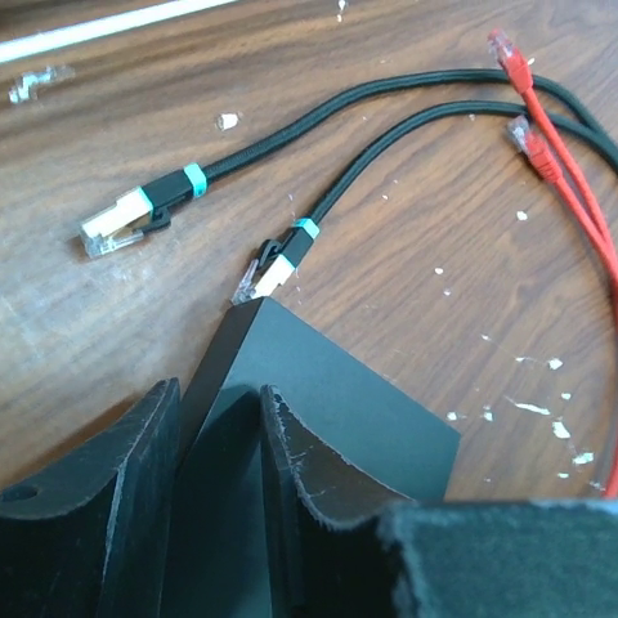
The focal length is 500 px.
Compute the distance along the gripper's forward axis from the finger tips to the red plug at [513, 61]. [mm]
194 millimeters

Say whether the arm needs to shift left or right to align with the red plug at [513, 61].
right

